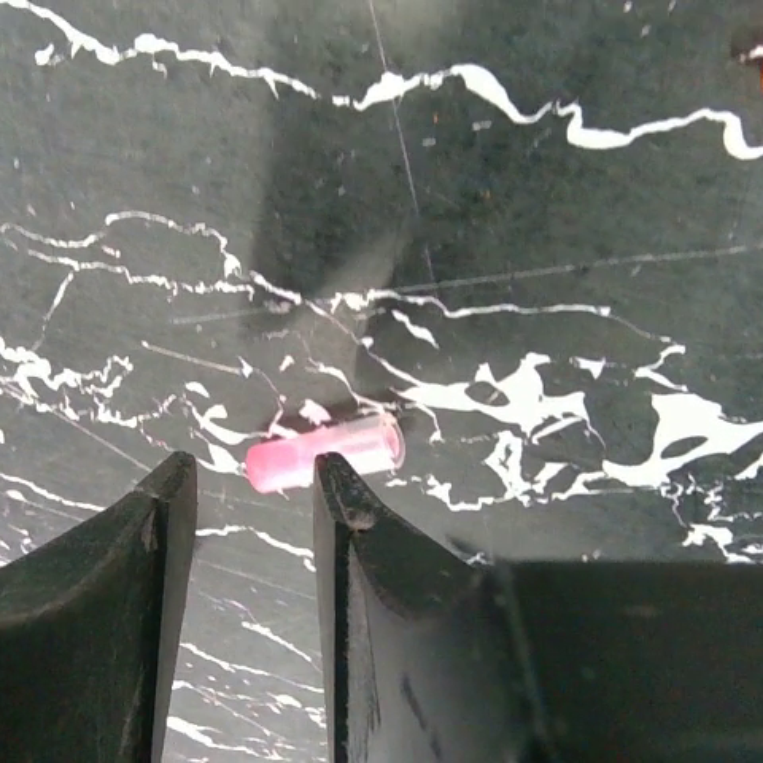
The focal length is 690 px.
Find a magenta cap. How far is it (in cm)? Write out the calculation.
Pixel: (367, 437)
Endpoints: (245, 470), (402, 438)
Span in the image = √((402 − 245)² + (470 − 438)²) = 160 px
Actual span ≈ 4.1 cm
Depth = focal length × actual span ÷ span in the image = 690 × 4.1 ÷ 160 = 17.7 cm
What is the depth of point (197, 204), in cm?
14.4
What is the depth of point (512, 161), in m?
0.12
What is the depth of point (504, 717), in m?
0.04
